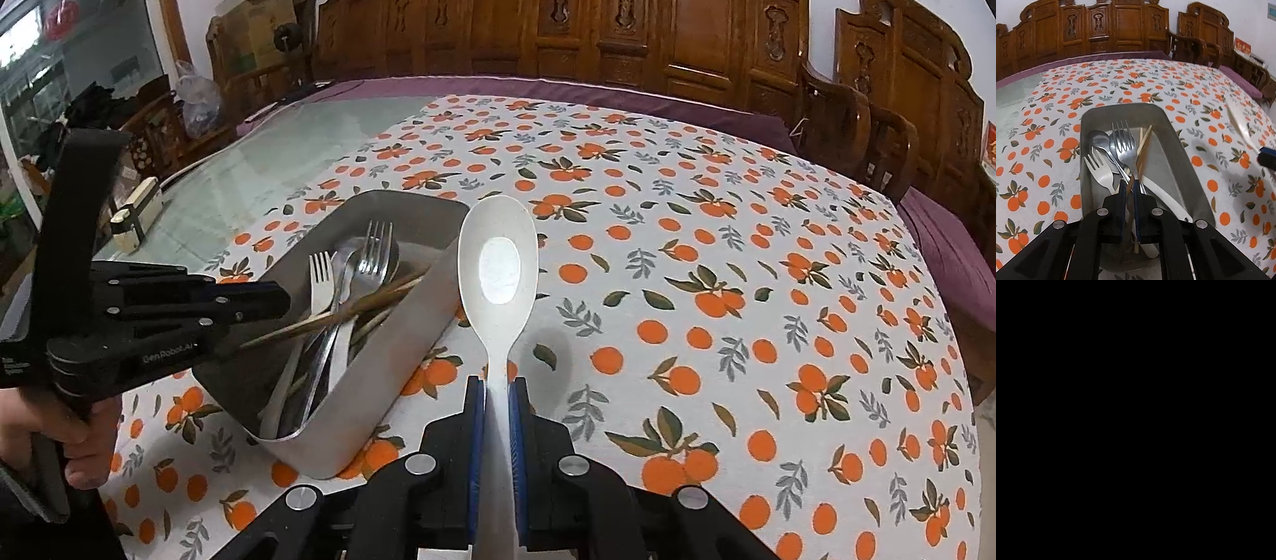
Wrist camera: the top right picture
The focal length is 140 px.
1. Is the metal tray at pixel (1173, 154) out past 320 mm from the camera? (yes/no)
no
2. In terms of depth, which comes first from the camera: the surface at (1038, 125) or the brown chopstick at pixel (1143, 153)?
brown chopstick at pixel (1143, 153)
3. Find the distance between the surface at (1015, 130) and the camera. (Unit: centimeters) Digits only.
23.8
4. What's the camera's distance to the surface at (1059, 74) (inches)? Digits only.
16.9
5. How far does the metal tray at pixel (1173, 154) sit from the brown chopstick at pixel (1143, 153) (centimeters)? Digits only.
4.4
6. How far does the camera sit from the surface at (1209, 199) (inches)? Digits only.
6.9
